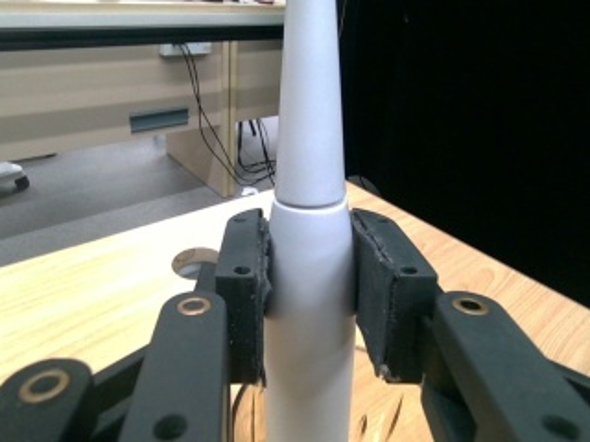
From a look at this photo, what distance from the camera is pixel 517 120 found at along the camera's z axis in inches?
39.96

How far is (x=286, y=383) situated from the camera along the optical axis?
99 mm

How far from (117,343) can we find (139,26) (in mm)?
832

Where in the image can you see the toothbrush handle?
(310,304)

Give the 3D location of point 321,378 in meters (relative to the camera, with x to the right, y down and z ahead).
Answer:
(0.006, 0.039, 0.098)

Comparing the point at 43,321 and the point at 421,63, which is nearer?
the point at 43,321

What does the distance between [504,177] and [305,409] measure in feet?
3.710

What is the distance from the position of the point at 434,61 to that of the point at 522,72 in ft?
0.833

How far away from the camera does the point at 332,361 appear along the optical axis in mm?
99

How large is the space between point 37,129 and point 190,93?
1.573ft

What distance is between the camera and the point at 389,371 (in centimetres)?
8.1

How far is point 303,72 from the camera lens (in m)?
0.087

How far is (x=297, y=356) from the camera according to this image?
0.096 meters

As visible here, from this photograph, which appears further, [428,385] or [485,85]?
[485,85]

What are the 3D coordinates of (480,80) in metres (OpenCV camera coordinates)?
(0.477, -0.365, 1.066)

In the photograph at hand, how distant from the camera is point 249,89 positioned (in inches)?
56.60

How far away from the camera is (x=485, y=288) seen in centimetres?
36.9

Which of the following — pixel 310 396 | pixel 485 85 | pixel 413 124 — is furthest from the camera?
pixel 413 124
